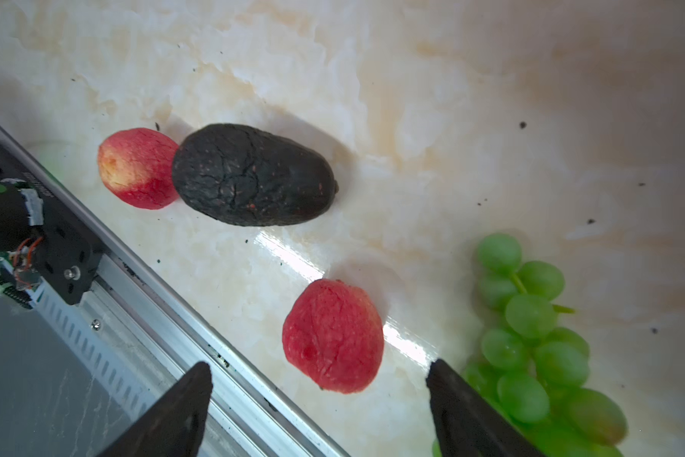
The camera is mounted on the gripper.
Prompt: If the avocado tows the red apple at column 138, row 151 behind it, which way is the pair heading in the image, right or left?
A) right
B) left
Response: A

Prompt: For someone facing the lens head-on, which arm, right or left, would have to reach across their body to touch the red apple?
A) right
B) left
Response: B

